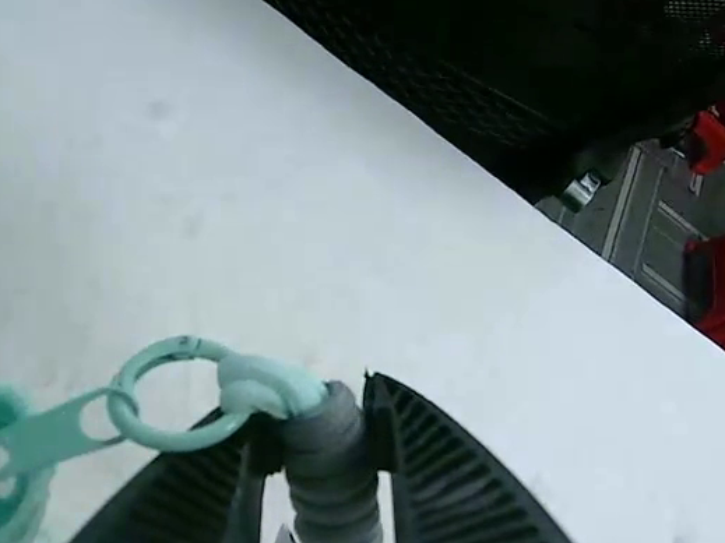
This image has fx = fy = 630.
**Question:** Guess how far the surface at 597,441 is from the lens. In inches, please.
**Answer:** Roughly 15.4 in from the viewpoint.

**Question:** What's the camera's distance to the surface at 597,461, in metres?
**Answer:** It's 0.385 m away.

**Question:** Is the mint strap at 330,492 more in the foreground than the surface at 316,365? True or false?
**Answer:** True.

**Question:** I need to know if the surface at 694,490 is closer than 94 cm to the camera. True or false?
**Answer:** True.

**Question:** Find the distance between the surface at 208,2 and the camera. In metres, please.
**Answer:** 0.396 m or so.

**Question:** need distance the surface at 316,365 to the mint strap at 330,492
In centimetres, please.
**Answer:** That's roughly 21.6 cm.

